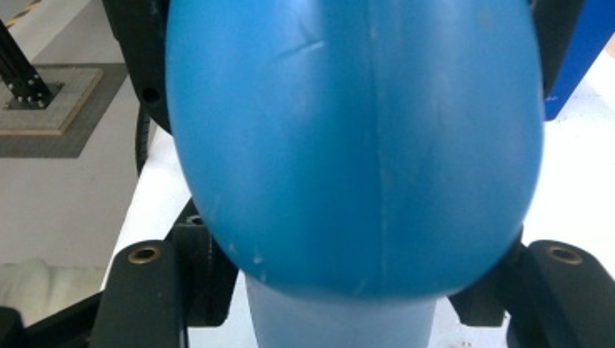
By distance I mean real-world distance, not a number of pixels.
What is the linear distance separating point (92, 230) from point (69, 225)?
0.08 meters

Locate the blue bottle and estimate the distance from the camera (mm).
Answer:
(352, 120), 48 mm

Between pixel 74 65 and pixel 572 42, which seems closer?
pixel 572 42

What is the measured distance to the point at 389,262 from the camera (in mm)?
56

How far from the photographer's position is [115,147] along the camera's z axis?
1322 millimetres

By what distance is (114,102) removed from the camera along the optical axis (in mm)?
1503

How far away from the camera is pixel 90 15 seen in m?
2.08

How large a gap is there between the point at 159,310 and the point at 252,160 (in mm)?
28

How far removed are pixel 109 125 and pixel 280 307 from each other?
155.5 centimetres

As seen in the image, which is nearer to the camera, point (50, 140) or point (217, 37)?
point (217, 37)

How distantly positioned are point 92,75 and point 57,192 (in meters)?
0.67

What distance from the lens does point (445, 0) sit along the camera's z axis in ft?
0.16

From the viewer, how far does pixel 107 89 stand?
1.56 metres

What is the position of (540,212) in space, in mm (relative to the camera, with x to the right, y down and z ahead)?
(176, 29, 279)

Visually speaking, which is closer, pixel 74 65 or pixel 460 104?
pixel 460 104

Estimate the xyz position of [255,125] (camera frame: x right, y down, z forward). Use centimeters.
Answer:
(-0.7, -0.7, 5.0)

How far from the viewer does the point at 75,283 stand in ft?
1.20

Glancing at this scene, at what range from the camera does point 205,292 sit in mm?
76
